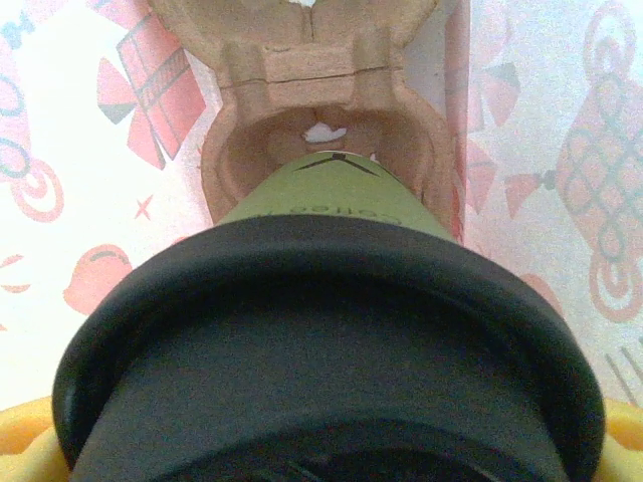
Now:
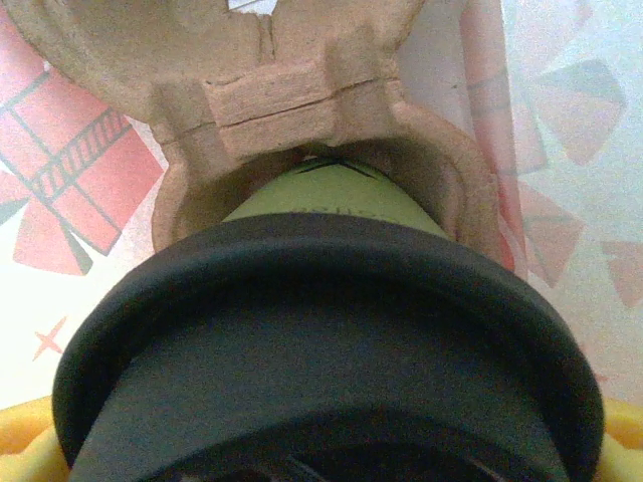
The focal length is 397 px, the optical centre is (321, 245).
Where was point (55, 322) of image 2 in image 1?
[146, 196]
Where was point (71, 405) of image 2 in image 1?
on the gripper
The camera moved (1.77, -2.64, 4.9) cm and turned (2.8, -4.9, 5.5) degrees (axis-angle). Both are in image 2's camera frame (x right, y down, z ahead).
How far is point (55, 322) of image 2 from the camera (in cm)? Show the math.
Match in image 1: (146, 196)
Lens distortion: small
With the camera's turn undone = (146, 196) rotated by (-2.8, 4.9, -5.5) degrees = (183, 232)
Shift in x = 183 - 55 = 128 px
Pixels from centre = 183 - 321 = -138 px
Depth = (focal length * move right - pixels from centre * move ahead) / shift = (397 * 1.77 - (-138) * 4.9) / 128 = (702.69 - (-676.2)) / 128 = 1378.89 / 128 = 10.8 cm
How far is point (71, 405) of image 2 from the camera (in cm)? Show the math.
Match in image 1: it moves with the camera, so can't triangulate
Estimated depth: about 7.0 cm
